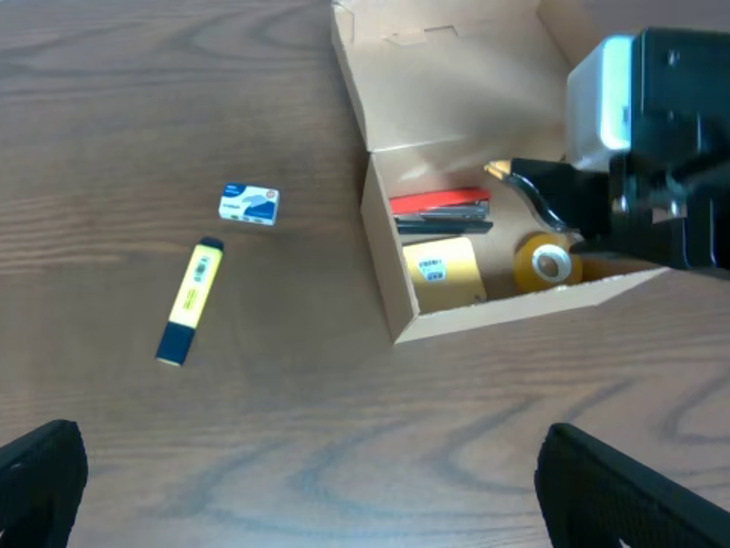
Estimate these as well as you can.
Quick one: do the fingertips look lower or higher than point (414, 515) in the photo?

higher

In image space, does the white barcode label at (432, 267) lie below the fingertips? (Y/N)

N

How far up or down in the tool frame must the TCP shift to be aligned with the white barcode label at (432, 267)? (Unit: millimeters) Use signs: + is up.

-115

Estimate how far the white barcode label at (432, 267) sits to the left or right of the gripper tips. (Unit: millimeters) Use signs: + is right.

+112

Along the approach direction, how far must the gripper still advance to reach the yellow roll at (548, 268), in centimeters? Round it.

33

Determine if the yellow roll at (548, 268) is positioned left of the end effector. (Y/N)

N

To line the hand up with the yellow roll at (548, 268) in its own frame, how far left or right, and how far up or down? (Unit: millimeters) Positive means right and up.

[+218, -119]

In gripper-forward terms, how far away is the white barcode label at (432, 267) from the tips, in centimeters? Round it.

33

